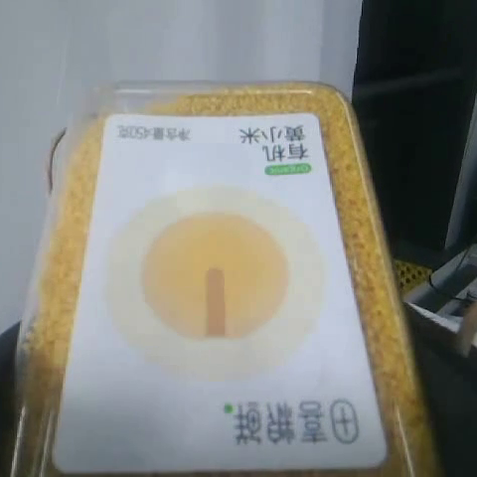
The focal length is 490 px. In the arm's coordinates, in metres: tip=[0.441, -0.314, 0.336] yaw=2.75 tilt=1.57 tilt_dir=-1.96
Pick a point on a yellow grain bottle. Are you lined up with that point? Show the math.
Yellow grain bottle: at (219, 288)
Going straight down, the gripper lands at: (213, 346)
Gap right in the image ≈ 0.000 m
Gap up in the image ≈ -0.019 m (as if seen from straight overhead; perspective puts the point's pixel above the landing spot)
Image right, in the arm's axes = (cos(yaw), sin(yaw)) = (cos(2.75), sin(2.75)) = (-0.924, 0.382)
Image up, in the arm's axes = (-sin(yaw), cos(yaw)) = (-0.382, -0.924)
Move = gap right × image right + gap up × image up = 0.000 × (-0.924, 0.382) + (-0.019) × (-0.382, -0.924) = (0.007, 0.018) m
Target = tip + move = (0.441, -0.314) + (0.007, 0.018) = (0.448, -0.296) m
Distance to move = √(0.007² + 0.018²) = 0.019 m
Lined up (within 0.02 m)? 0.019 < 0.02, so yes
